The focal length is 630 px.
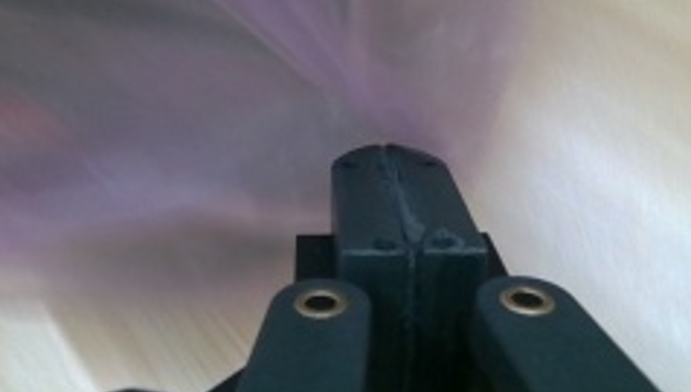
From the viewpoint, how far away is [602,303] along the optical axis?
188mm

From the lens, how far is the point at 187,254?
0.682ft

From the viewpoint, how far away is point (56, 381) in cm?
20.5

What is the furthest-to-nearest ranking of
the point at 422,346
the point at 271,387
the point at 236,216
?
1. the point at 236,216
2. the point at 422,346
3. the point at 271,387

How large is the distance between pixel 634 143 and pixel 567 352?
0.551ft

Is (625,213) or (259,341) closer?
(259,341)

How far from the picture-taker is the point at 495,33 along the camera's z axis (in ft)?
0.788

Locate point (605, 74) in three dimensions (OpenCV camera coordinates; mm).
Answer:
(93, -44, 225)

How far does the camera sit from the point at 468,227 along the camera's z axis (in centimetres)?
8.5

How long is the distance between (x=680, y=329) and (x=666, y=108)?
76 millimetres

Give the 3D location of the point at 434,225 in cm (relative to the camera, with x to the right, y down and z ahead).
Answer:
(1.2, 0.4, 8.6)

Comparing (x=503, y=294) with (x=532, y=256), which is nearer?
(x=503, y=294)

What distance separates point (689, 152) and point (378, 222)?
160 mm

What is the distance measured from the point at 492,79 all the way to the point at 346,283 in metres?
0.176

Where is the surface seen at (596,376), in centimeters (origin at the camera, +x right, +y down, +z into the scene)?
(2.3, 1.7, 6.0)

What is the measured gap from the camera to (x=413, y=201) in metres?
0.093

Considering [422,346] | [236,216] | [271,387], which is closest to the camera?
[271,387]

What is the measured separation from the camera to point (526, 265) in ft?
0.646

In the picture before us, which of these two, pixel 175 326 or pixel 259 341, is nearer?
pixel 259 341

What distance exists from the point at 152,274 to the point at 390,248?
0.491 feet

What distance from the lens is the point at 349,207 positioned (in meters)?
0.092

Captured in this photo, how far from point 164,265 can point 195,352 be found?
30mm

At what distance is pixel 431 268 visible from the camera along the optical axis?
0.262 ft
